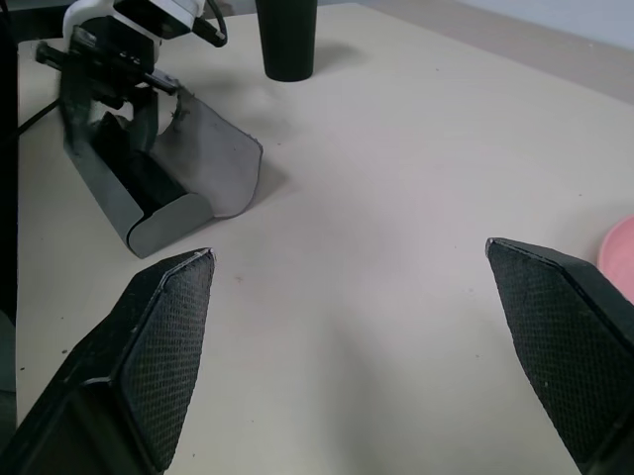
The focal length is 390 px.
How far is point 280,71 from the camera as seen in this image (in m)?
0.458

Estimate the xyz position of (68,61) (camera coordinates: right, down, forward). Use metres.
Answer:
(-0.166, -0.119, 0.267)

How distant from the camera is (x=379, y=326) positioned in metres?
0.210

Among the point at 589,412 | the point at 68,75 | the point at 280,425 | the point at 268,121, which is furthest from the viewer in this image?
the point at 268,121

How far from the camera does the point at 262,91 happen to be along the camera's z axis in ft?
1.454

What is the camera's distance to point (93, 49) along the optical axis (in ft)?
0.877

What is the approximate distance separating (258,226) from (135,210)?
0.259 feet

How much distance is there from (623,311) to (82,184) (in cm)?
34.2

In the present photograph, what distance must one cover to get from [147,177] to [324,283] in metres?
0.140

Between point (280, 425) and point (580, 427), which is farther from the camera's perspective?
point (280, 425)

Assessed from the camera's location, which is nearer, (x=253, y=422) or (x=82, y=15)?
(x=253, y=422)

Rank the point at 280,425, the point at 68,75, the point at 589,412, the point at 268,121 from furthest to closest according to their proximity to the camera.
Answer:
the point at 268,121
the point at 68,75
the point at 280,425
the point at 589,412

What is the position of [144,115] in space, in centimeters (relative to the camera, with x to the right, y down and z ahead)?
(-12.7, -9.1, 29.6)

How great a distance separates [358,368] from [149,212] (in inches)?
6.04

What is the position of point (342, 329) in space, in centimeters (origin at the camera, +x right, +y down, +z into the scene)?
(1.7, 5.0, 20.9)

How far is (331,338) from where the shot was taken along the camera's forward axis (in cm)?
20.5

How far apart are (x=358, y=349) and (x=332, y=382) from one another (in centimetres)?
2.2

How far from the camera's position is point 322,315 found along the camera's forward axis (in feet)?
0.709

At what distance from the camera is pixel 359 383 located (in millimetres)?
186

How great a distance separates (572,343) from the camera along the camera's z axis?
6.9cm

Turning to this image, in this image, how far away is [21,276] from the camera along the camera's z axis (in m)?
0.241

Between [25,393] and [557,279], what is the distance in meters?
0.227

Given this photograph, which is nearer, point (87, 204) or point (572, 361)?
point (572, 361)
